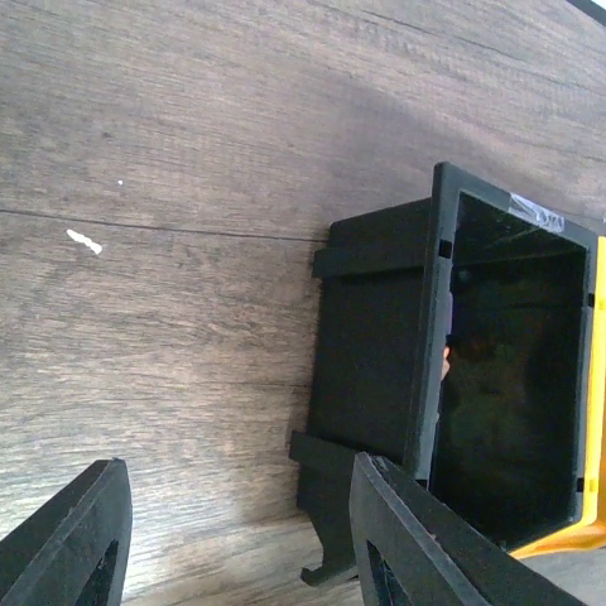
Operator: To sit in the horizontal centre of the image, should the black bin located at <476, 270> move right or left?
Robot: left
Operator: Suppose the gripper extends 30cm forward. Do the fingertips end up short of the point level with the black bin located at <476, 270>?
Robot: No.
